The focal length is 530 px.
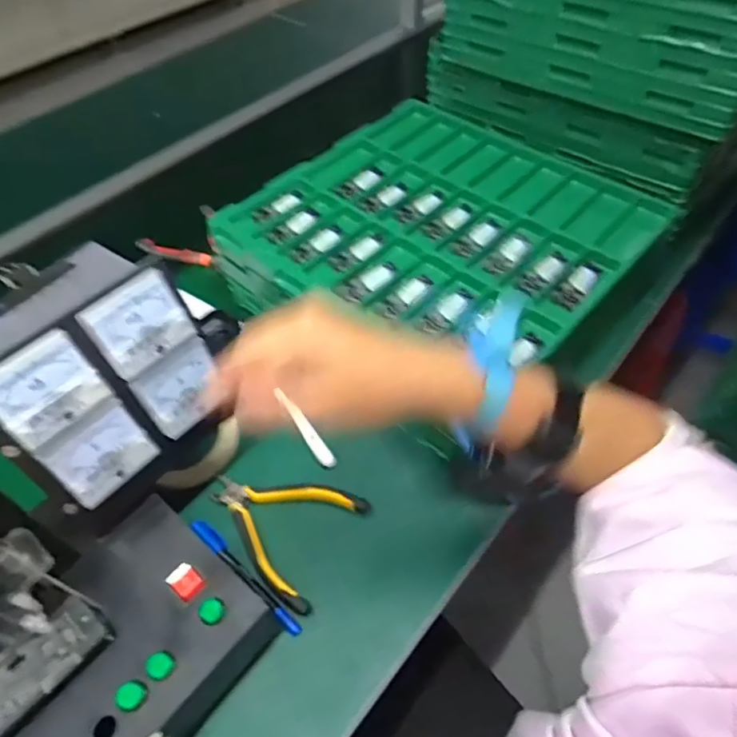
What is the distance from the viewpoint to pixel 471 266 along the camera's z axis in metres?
0.566

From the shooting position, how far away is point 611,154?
2.349 ft

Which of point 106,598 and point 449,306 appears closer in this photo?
point 106,598

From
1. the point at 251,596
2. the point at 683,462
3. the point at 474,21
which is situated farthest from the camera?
the point at 474,21

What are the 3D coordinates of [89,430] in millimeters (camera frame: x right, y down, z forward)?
(-201, 45, 382)

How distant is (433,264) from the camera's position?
0.569 meters

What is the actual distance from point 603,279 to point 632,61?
269 mm

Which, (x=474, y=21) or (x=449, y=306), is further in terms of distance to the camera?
(x=474, y=21)

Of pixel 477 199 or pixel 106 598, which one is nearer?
pixel 106 598

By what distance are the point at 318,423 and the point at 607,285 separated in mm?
399

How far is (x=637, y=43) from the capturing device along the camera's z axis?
0.592 metres

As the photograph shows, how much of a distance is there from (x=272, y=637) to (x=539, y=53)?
0.724 m

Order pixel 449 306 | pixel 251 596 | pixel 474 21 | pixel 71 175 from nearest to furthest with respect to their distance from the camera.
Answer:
pixel 251 596, pixel 449 306, pixel 474 21, pixel 71 175

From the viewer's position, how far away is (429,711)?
0.510 m

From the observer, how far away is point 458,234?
1.981 ft

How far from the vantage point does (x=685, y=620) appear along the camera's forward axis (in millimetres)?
230

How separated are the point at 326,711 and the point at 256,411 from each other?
276 mm

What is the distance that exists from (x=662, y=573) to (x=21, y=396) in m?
0.388

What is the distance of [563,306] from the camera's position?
1.752 ft

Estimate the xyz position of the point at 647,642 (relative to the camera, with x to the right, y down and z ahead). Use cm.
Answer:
(12.4, 12.2, 23.7)

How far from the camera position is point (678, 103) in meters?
0.609

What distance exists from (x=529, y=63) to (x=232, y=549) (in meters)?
0.682

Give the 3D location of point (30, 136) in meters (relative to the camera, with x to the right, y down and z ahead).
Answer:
(-0.741, -0.509, 1.163)
